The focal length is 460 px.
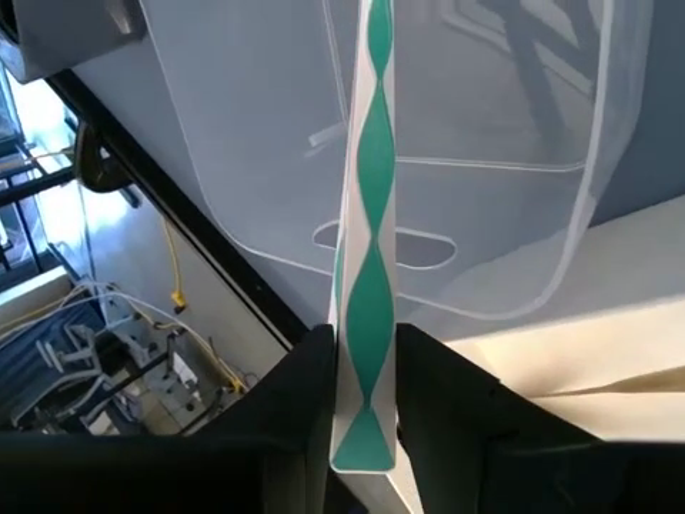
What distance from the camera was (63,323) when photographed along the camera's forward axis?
11.675 feet

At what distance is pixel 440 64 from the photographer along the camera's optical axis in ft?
0.595

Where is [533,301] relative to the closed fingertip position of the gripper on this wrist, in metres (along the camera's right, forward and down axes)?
(0.040, 0.001, -0.010)

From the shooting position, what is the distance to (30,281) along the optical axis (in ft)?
11.977

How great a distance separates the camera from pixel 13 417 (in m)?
3.181

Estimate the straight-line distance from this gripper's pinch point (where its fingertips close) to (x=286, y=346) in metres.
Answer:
0.245

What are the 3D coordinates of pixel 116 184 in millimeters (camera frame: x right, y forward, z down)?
(-220, 437, -70)

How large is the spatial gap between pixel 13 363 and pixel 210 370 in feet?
5.292

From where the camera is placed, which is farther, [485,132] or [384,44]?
[485,132]

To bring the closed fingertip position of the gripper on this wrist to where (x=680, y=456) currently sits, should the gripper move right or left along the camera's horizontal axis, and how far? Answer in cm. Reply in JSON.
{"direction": "right", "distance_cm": 2.1}

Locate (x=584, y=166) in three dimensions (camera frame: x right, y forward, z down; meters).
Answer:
(0.083, 0.164, -0.031)

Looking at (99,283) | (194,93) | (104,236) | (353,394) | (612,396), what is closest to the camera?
(353,394)

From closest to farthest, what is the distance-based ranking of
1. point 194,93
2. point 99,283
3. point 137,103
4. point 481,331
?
point 481,331, point 194,93, point 137,103, point 99,283

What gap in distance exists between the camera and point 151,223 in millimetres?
2651

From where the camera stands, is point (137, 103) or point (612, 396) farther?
point (137, 103)

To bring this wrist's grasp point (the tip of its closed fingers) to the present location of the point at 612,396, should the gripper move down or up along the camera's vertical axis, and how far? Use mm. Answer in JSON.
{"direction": "down", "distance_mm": 37}

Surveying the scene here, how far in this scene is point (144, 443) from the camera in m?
0.034

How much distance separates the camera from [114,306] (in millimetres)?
3658

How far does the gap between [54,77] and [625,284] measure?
1.566 ft

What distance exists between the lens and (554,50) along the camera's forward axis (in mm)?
154

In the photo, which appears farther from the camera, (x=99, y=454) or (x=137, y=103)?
(x=137, y=103)

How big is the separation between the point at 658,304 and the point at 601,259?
0.124 ft

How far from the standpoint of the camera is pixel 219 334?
279.2 centimetres

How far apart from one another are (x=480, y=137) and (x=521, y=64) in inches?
1.21

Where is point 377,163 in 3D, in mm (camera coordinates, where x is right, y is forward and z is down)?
(7, 101, -20)

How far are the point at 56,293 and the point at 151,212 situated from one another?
1816mm

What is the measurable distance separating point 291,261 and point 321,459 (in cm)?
10.1
